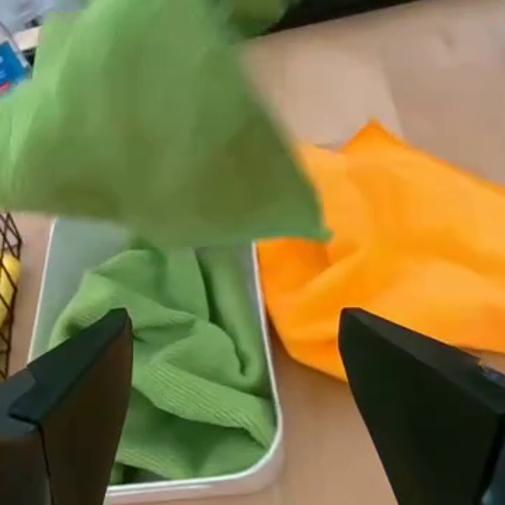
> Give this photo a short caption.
Robot gripper above colourful cloths
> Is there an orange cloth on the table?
Yes, an orange cloth is lying on the table.
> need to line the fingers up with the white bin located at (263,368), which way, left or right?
right
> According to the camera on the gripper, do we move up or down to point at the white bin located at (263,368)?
down
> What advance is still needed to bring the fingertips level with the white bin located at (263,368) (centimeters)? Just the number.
12.8
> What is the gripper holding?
Nothing; its jaws look empty
